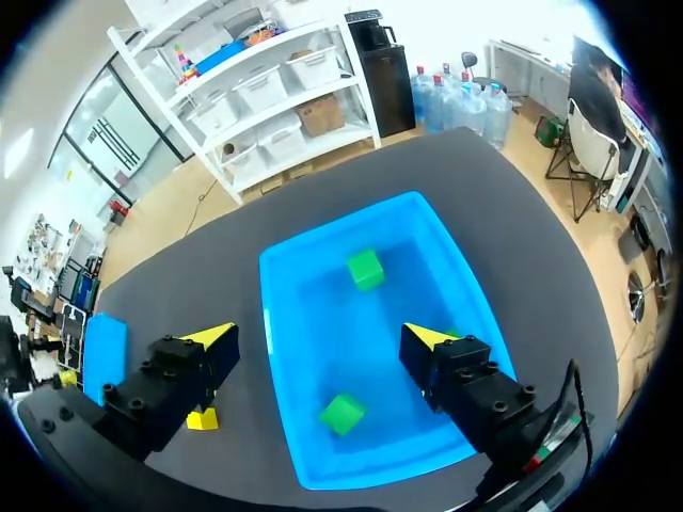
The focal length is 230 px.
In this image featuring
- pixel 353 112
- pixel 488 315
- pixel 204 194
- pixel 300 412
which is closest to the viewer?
pixel 488 315

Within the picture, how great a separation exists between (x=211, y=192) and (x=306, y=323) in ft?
6.68

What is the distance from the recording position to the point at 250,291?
0.29m

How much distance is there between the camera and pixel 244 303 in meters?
0.28

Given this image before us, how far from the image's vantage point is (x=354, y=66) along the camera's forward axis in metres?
0.96

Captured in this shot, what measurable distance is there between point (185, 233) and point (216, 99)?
1194mm

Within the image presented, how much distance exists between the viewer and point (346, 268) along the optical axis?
0.25 metres

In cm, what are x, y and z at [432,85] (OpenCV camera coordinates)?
(66.3, -104.5, 104.2)

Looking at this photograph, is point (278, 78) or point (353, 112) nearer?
point (278, 78)

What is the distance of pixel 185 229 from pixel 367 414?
2.06 m

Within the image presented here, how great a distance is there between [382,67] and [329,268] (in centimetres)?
143.2

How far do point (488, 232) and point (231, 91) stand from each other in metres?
1.51

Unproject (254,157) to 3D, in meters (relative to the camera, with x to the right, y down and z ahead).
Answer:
(-0.482, -0.602, 1.330)

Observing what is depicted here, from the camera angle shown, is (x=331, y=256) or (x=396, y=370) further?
(x=331, y=256)

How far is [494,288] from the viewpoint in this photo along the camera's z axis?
0.19 m

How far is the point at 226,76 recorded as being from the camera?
1.16 metres

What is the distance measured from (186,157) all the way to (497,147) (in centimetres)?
369.8

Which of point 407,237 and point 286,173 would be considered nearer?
point 407,237

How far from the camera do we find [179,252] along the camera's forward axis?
15.75 inches

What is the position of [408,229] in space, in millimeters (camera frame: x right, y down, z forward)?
(85, -21, 232)

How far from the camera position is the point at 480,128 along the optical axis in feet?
3.14

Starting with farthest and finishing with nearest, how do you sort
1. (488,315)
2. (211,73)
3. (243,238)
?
(211,73) → (243,238) → (488,315)

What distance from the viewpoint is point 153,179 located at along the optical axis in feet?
8.90
